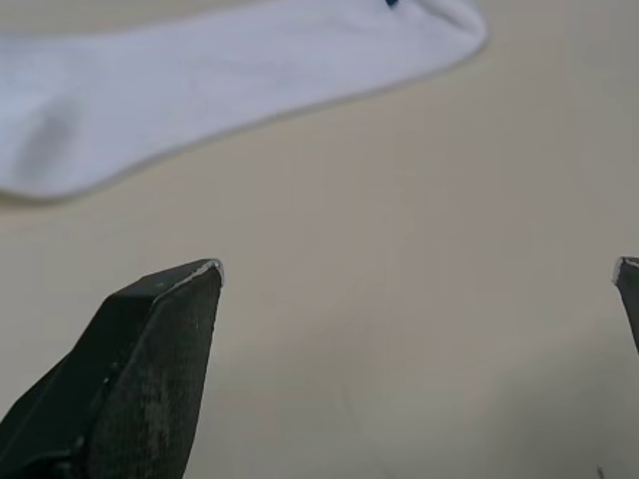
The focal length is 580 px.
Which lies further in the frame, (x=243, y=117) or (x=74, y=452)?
(x=243, y=117)

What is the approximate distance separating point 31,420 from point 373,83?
0.22 metres

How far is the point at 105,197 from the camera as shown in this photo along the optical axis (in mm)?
223

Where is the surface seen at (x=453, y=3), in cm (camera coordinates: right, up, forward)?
(6.9, 12.2, 29.0)

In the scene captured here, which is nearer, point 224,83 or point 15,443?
point 15,443

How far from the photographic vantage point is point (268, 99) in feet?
0.83

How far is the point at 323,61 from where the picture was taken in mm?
268

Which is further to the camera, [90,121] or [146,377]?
[90,121]

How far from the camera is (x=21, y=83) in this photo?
0.26 m

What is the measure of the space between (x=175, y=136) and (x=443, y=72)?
12.1cm

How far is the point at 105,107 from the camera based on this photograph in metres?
0.25

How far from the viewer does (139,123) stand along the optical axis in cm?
24.9

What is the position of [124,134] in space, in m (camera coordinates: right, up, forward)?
(-0.079, 0.043, 0.244)

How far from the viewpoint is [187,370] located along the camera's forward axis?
0.08m

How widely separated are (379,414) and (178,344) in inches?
2.69

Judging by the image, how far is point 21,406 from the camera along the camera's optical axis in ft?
0.21

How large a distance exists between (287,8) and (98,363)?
26.0 cm

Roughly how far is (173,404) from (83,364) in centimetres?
1.6

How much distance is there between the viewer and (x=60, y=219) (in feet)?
0.71

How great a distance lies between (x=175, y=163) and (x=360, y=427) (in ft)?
0.46

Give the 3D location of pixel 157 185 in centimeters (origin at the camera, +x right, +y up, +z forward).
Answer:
(-6.0, 2.1, 22.5)
